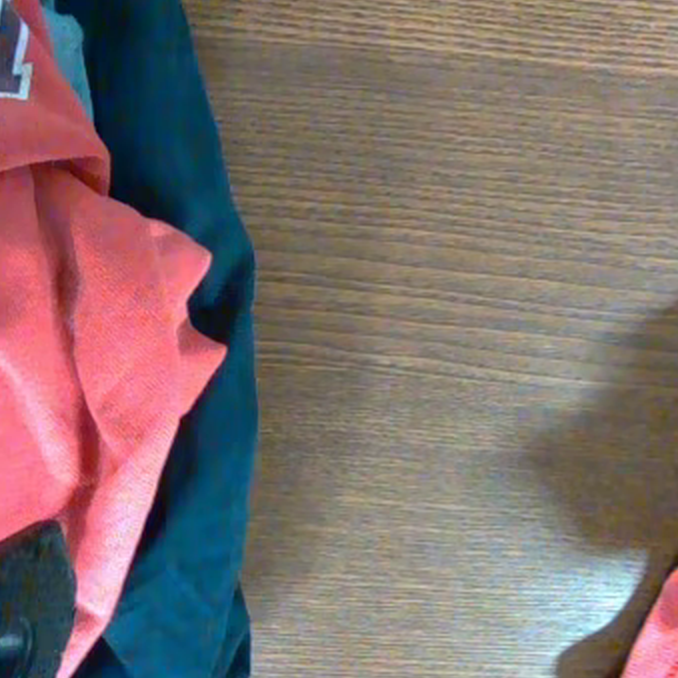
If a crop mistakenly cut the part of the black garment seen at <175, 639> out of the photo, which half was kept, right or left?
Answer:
Right.
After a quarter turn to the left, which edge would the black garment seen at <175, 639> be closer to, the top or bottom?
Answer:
Bottom.
